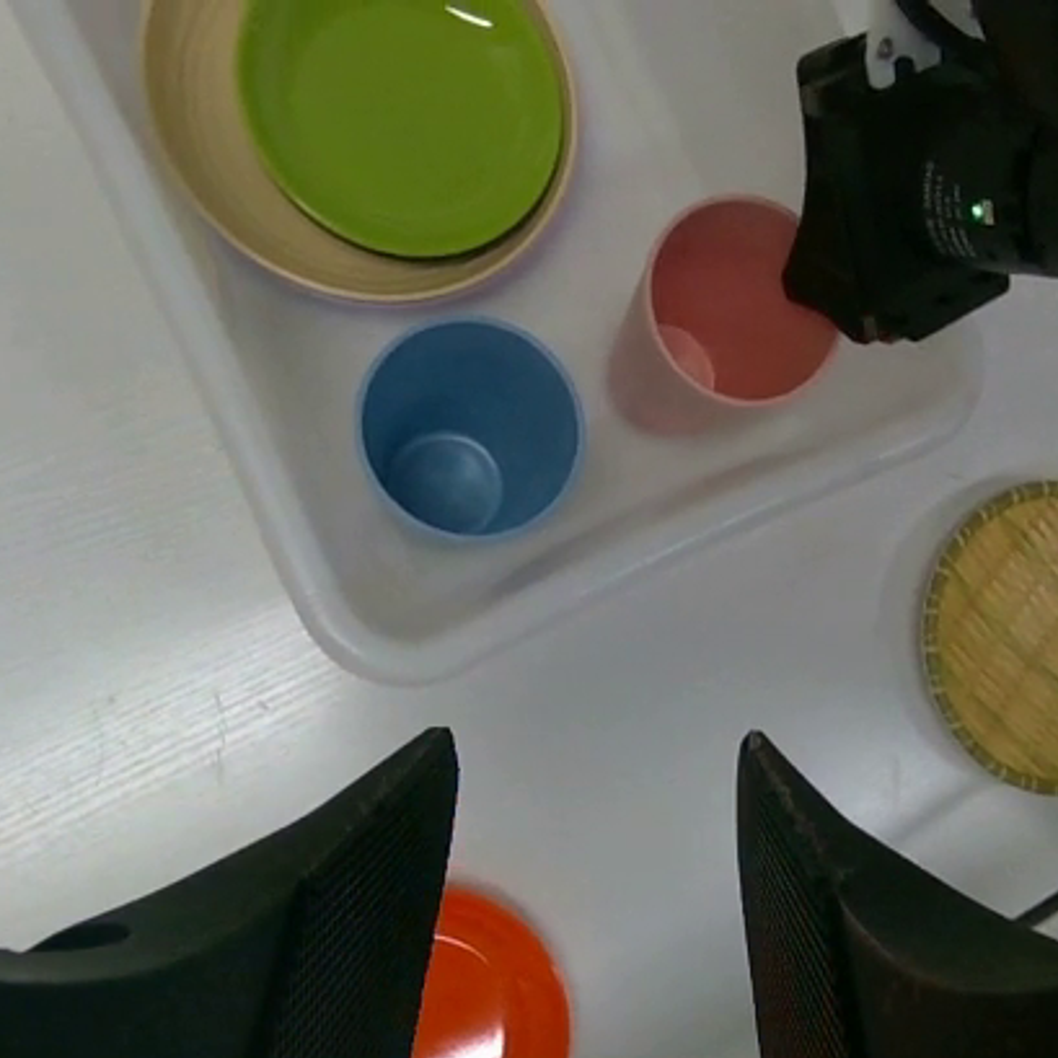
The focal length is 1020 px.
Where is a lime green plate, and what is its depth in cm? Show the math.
Pixel: (404, 117)
Opposite edges: (252, 129), (562, 129)
Size in pixels = 562 - 252 = 310 px
Actual size ≈ 14.5 cm
Distance from the camera = focal length · actual size / size in pixels = 1020 · 14.5 / 310 = 47.7 cm
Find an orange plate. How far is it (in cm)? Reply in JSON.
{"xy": [490, 1046], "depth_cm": 50.4}
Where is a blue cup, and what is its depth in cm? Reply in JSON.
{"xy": [466, 412], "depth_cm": 48.2}
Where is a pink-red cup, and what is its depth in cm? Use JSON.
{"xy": [715, 347], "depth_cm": 45.8}
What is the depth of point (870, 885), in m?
0.089
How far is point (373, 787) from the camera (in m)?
0.120
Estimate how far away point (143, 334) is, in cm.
48.1
